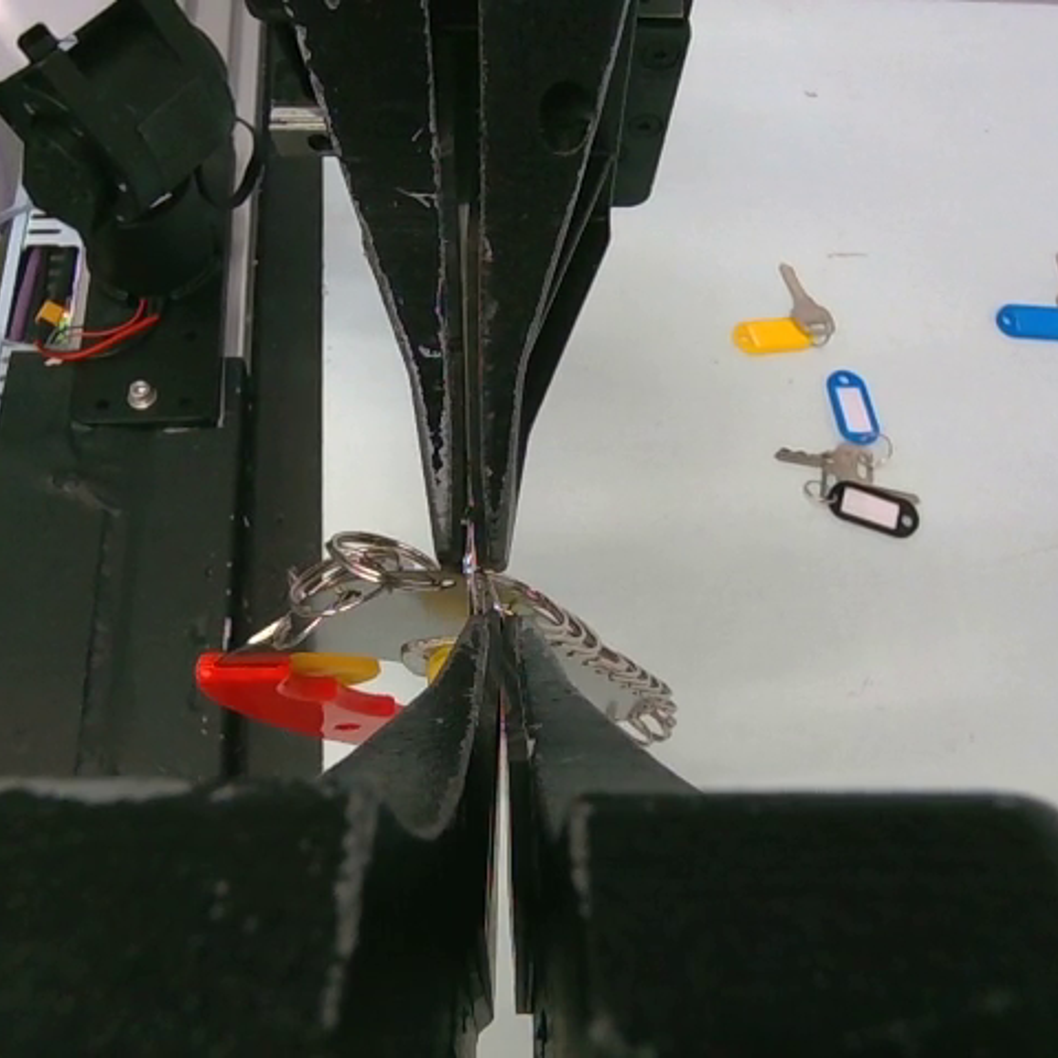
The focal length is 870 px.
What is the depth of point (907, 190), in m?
0.548
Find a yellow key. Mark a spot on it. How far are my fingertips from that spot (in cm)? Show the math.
Where the fingertips would meet: pixel (503, 631), depth: about 14.9 cm
Yellow key: pixel (757, 336), depth: about 48.8 cm
Ahead = object depth - fingertip depth = 48.8 - 14.9 = 33.9 cm
Right of the fingertips: about 14.1 cm
Down from the fingertips: about -12.9 cm
Straight-line distance = sqrt(ahead^2 + right^2 + down^2) = sqrt(33.9^2 + 14.1^2 + (-12.9)^2) = 38.9 cm
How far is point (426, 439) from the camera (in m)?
0.155
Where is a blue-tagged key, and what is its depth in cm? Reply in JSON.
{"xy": [1021, 320], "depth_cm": 50.7}
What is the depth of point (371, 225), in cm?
13.5
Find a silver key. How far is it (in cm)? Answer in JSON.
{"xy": [812, 318], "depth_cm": 49.7}
